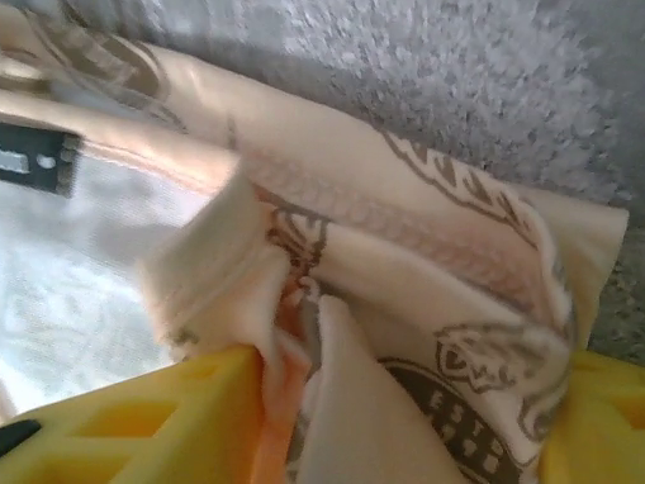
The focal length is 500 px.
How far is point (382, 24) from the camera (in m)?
0.093
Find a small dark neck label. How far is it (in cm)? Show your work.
Pixel: (36, 157)
Endpoints: (21, 185), (30, 127)
Size in pixels = sqrt((30 - 21)**2 + (185 - 127)**2) = 59 px
Physical size ~ 1.5 cm
Depth = focal length * physical size / size in pixels = 500 * 1.5 / 59 = 12.7 cm
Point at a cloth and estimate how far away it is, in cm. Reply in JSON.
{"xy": [409, 299], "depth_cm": 7.8}
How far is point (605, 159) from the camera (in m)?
0.078
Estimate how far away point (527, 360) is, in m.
0.069
